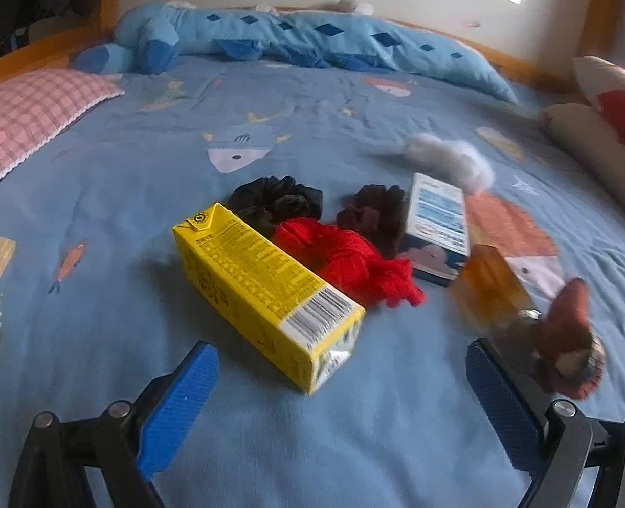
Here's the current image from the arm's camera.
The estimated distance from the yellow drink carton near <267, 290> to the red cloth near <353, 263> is 6.7 cm.
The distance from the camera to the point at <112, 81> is 65.6 cm.
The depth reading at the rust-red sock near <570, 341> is 14.9 cm.
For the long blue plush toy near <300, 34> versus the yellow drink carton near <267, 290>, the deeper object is the long blue plush toy.
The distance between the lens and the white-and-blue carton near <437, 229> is 22.6 cm.
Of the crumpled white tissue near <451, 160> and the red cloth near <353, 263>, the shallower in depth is the red cloth.
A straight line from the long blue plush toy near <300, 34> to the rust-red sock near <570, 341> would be 98.7 cm long.
